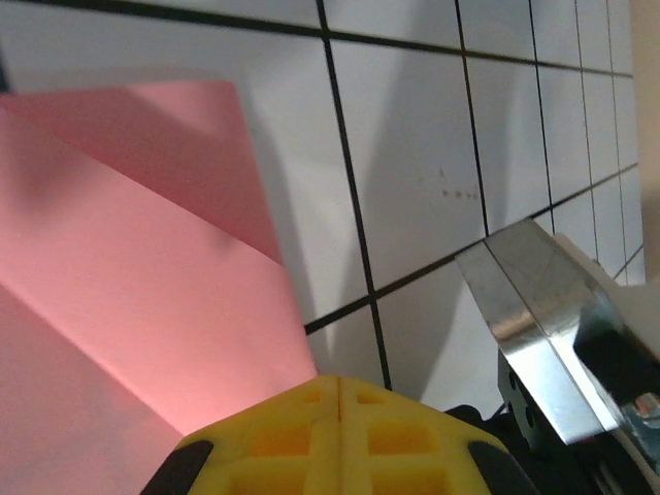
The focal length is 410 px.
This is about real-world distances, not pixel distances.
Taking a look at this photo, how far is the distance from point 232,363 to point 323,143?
80mm

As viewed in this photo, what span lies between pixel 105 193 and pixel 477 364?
0.645ft

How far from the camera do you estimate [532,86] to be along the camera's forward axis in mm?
272

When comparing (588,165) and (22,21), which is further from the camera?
(588,165)

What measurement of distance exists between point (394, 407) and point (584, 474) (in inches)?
2.97

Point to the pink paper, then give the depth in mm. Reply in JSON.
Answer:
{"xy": [134, 309], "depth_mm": 103}

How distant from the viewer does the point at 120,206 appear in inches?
3.96

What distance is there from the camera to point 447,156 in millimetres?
200

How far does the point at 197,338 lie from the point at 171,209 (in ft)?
0.119

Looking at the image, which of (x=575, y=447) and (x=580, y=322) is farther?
(x=575, y=447)

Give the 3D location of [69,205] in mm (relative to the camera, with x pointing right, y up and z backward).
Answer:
(-60, 10, -93)

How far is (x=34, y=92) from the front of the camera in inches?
3.50

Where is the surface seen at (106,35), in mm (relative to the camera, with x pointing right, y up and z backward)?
(-54, 52, -99)

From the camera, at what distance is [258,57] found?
0.128 m

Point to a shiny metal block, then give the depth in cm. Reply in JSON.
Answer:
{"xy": [526, 309], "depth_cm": 8.6}

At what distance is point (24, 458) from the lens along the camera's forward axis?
0.088 metres

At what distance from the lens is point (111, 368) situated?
0.099m

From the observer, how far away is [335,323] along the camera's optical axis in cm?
15.0

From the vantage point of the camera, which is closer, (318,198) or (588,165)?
(318,198)
